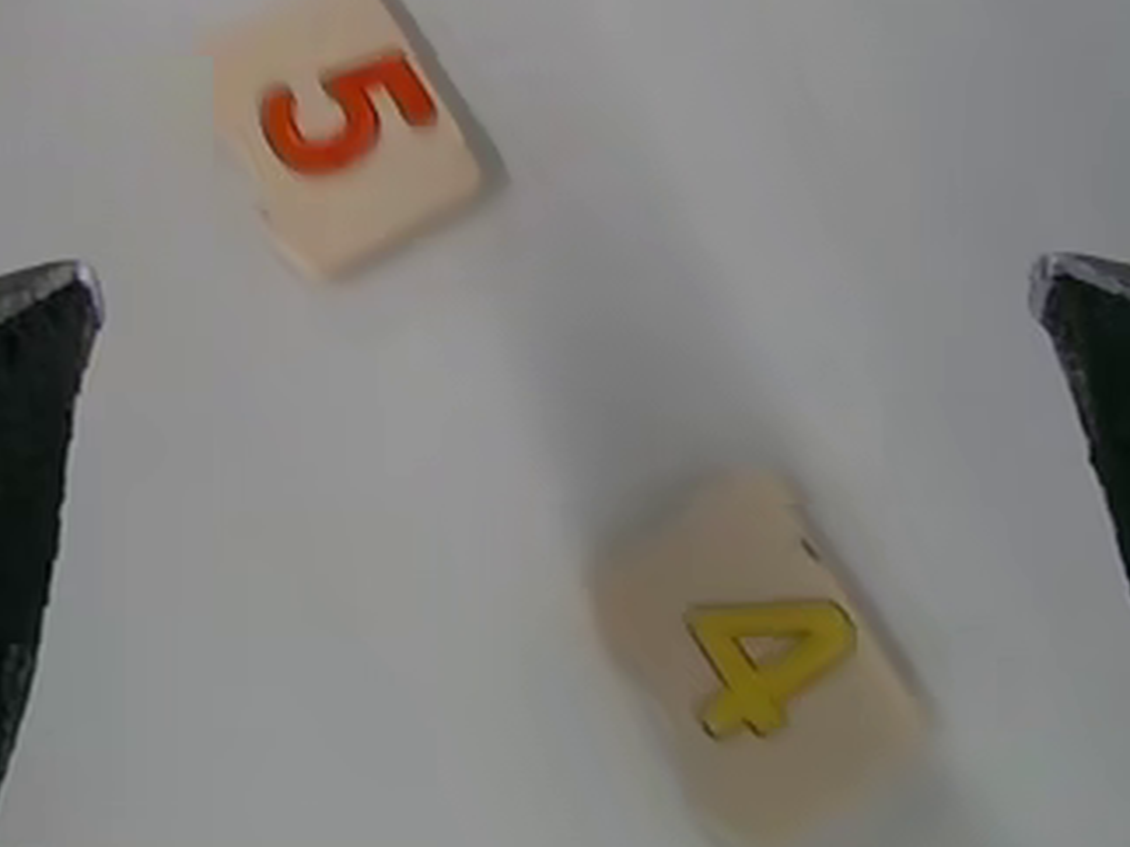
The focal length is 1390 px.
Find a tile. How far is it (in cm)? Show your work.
Location: (774, 687)
Opposite edges: (669, 518), (837, 805)
Apparent span = √((837 − 669)² + (805 − 518)²) = 333 px
Actual span ≈ 3.7 cm
Depth = focal length × actual span ÷ apparent span = 1390 × 3.7 ÷ 333 = 15.4 cm
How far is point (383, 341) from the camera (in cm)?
17.4
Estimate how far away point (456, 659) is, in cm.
16.3
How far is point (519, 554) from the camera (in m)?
0.17
